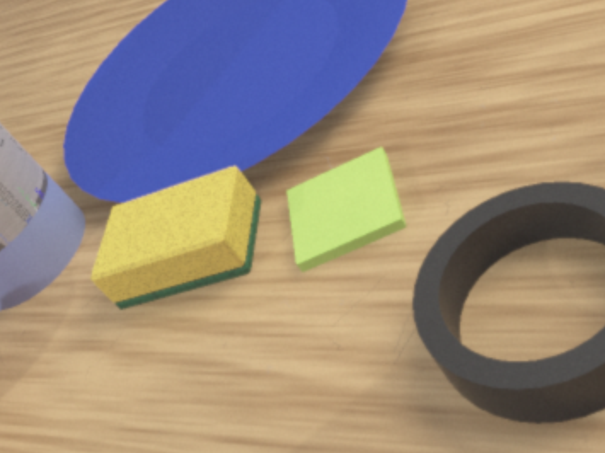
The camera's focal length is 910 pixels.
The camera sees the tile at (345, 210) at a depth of 0.47 meters.
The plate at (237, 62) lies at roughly 0.62 meters from the camera.
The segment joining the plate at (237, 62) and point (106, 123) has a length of 0.10 meters.
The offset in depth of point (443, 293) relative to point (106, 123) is -0.26 meters.
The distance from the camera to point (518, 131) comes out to 0.45 meters.
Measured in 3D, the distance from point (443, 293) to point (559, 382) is 0.07 meters.
